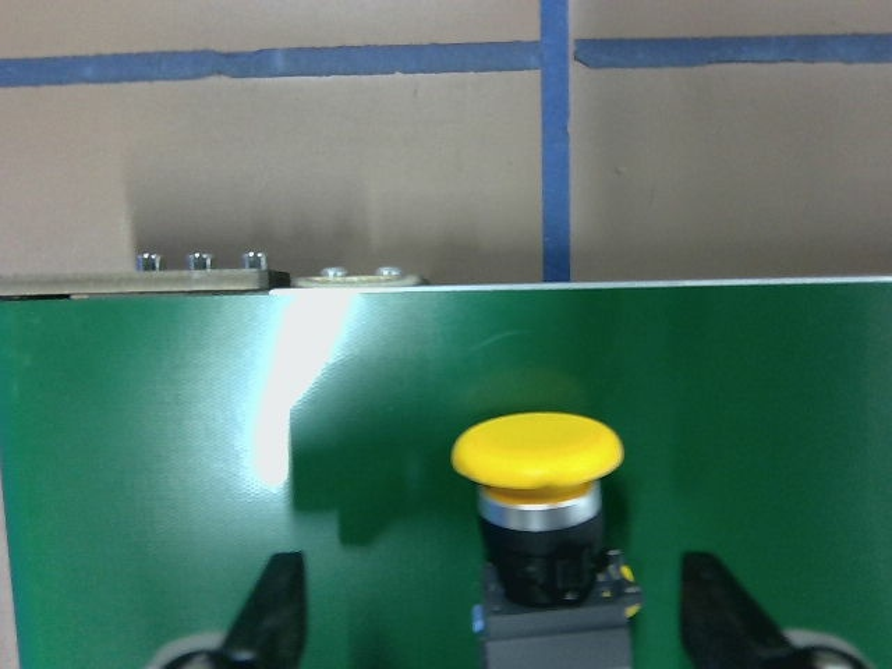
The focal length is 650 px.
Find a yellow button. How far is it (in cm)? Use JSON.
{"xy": [521, 452], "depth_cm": 15.5}
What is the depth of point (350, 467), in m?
0.177
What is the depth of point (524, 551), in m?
0.153
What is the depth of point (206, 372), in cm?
17.4
